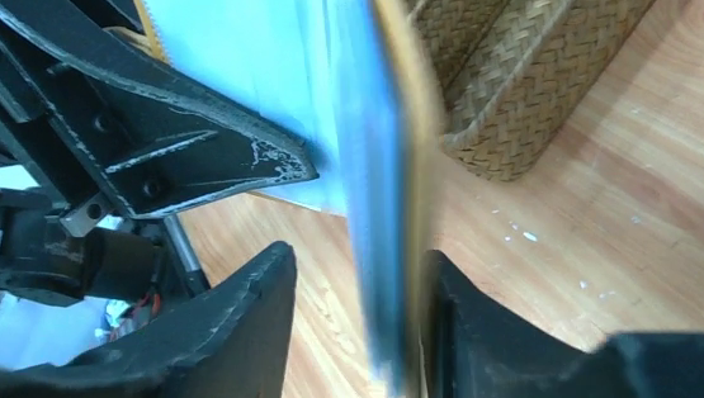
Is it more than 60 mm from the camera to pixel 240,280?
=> Yes.
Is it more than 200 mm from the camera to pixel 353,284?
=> Yes.
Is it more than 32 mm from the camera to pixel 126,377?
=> Yes.
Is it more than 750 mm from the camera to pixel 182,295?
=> No.
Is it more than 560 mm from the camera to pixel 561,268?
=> No.
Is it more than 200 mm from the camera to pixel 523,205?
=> Yes.
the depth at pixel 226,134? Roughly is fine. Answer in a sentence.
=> That's 185 mm.
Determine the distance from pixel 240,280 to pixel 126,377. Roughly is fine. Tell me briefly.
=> 54 mm
